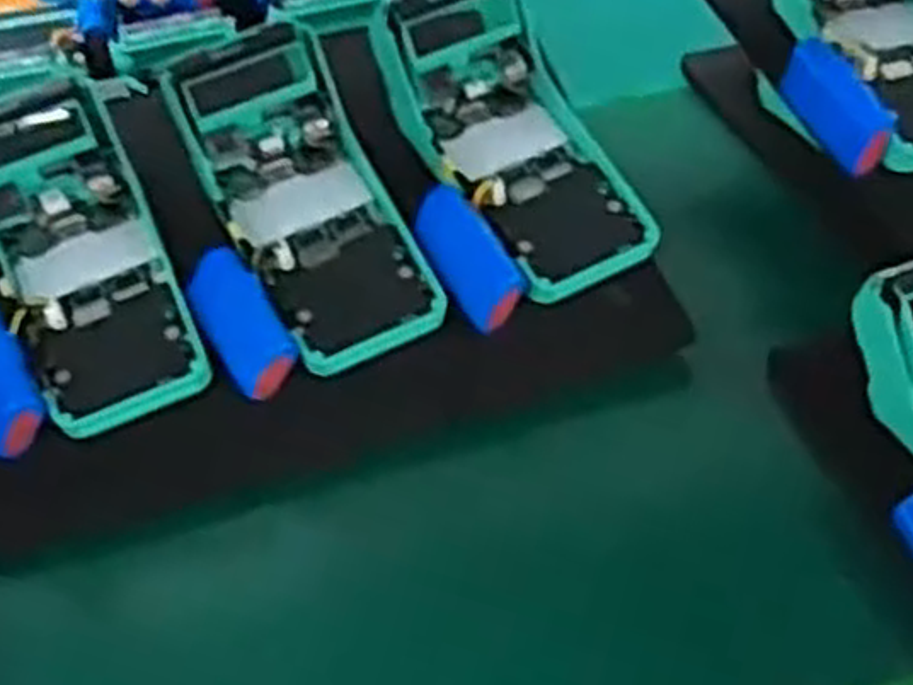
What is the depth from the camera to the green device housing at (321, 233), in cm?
60.7
